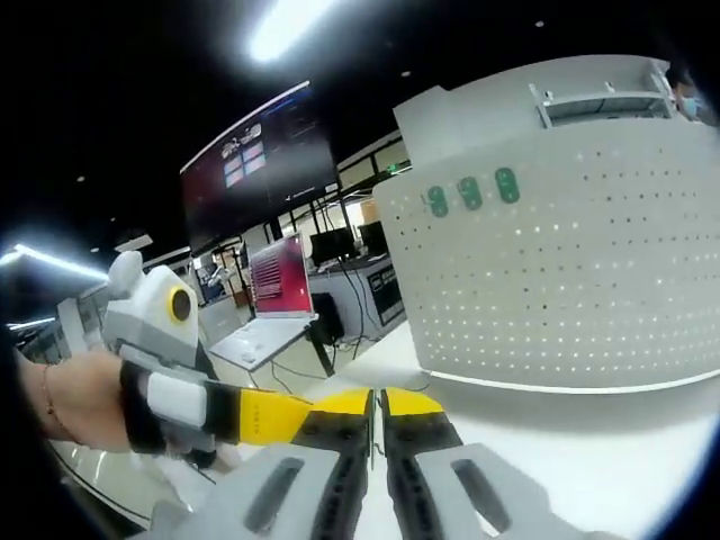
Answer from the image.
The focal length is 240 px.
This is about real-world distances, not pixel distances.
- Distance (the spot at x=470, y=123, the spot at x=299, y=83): 247.7 centimetres
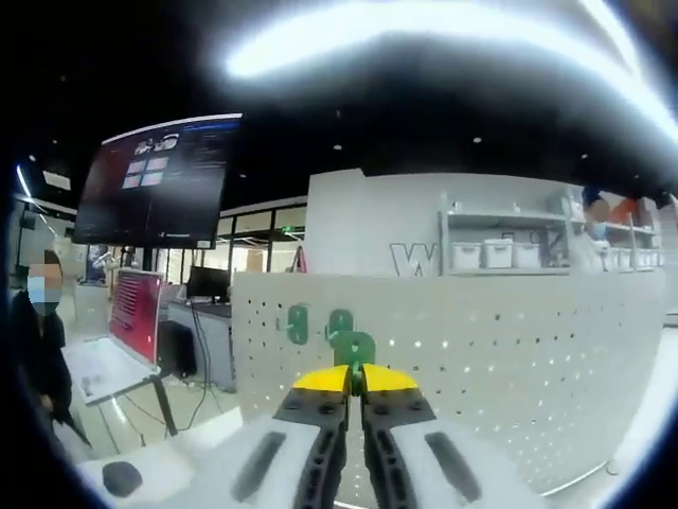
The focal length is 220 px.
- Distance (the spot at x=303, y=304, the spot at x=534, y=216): 242.8 centimetres
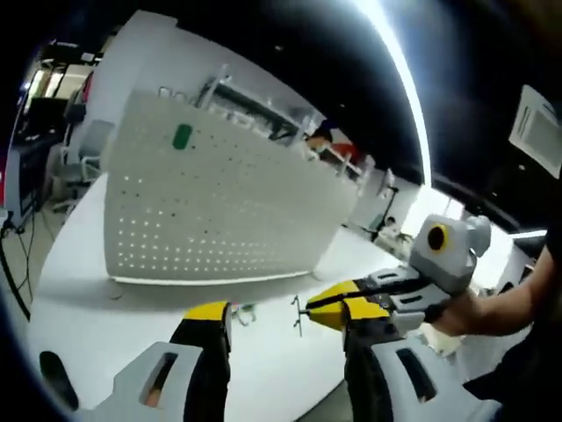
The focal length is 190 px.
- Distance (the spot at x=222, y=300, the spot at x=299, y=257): 31.1 centimetres
